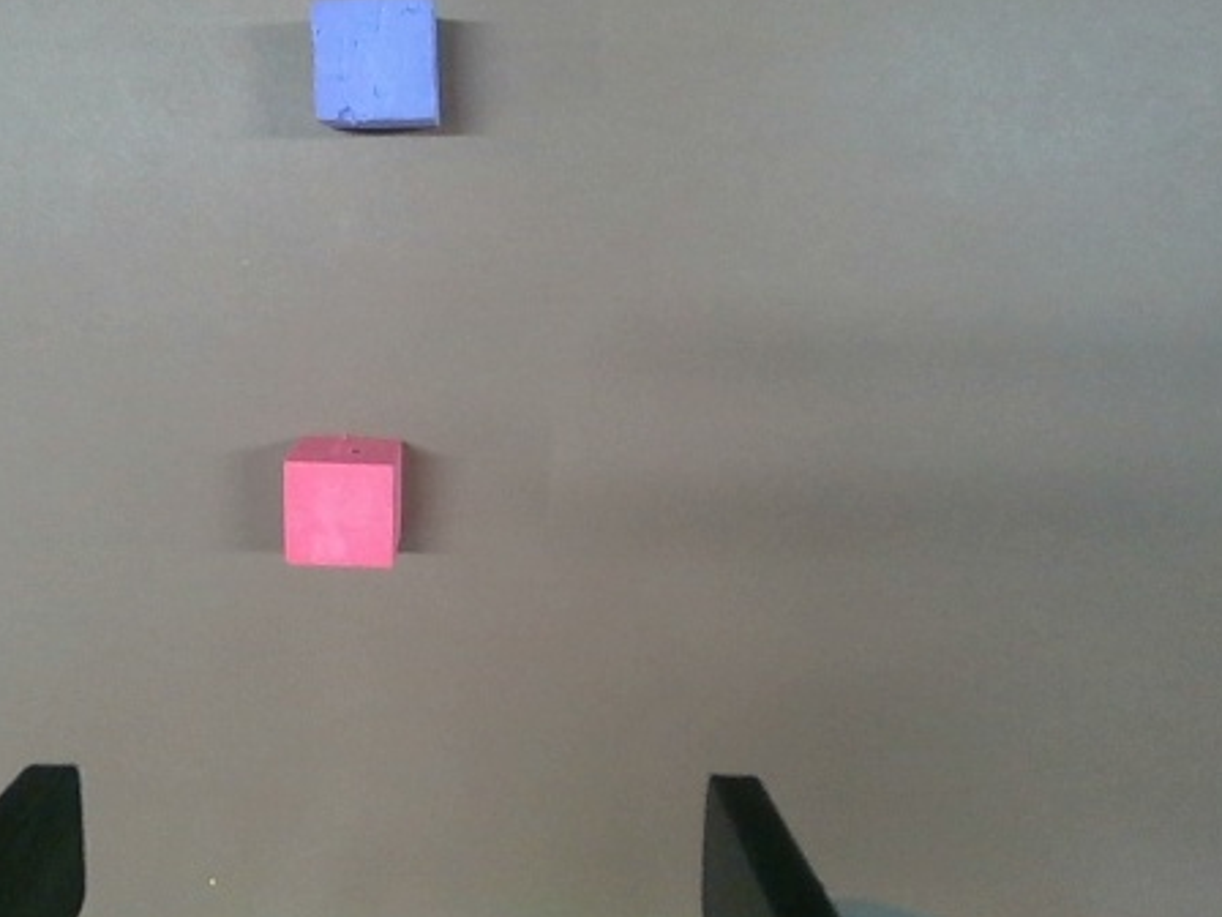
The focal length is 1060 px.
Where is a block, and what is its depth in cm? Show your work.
Position in the image: (377, 47)
Endpoints: (313, 65), (439, 60)
Size in the image = sqrt((439 - 313)^2 + (65 - 60)^2) = 126 px
Physical size: about 6.3 cm
Distance from the camera = focal length * physical size / size in the image = 1060 * 6.3 / 126 = 53.0 cm
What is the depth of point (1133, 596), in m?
0.64
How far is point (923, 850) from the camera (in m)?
0.68
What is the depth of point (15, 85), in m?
0.59
